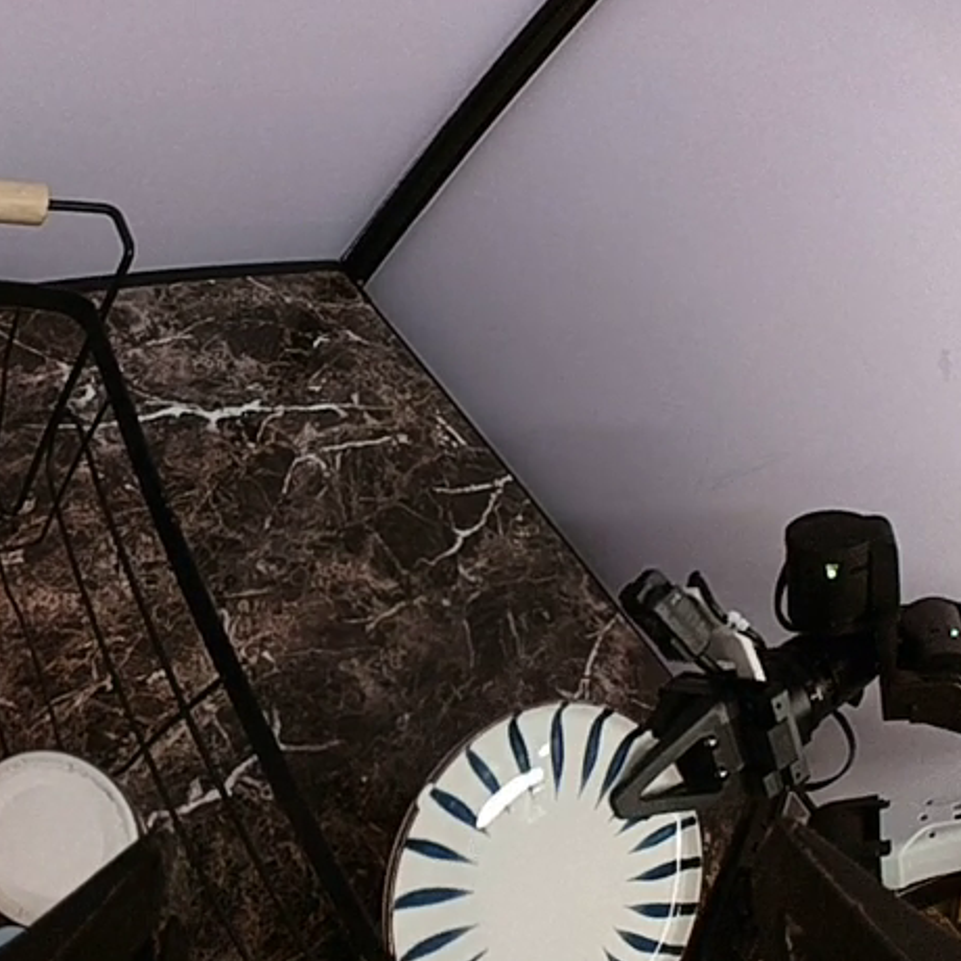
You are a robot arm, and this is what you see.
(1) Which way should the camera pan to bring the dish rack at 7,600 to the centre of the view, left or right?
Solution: left
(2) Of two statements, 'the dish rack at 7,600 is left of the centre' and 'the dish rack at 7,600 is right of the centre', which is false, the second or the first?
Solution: the second
